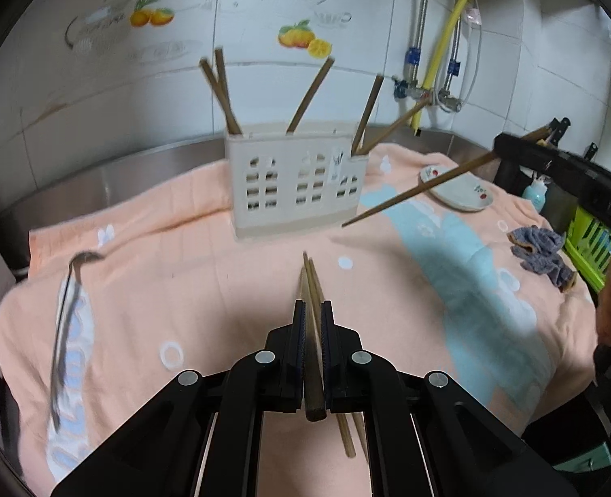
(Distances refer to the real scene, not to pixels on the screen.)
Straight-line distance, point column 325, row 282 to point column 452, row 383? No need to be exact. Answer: 23cm
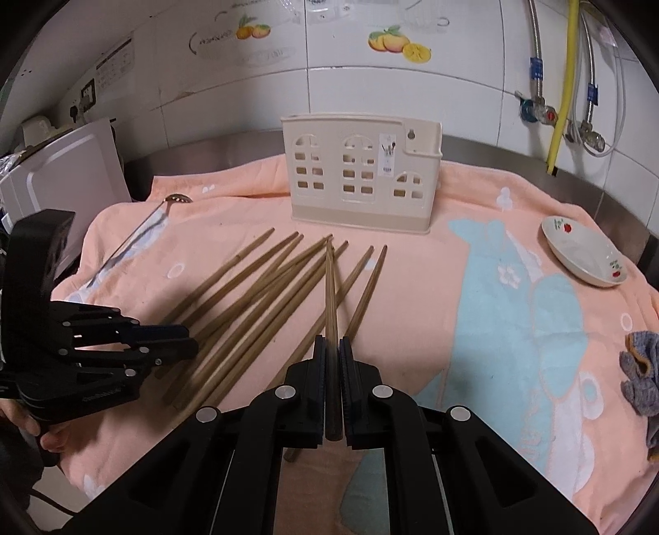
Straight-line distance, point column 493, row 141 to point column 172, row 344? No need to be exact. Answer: 52cm
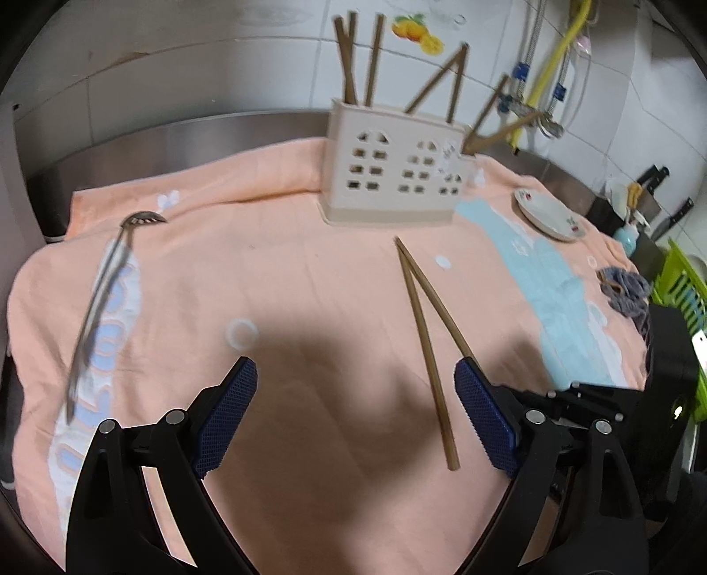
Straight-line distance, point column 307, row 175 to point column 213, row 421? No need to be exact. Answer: 33cm
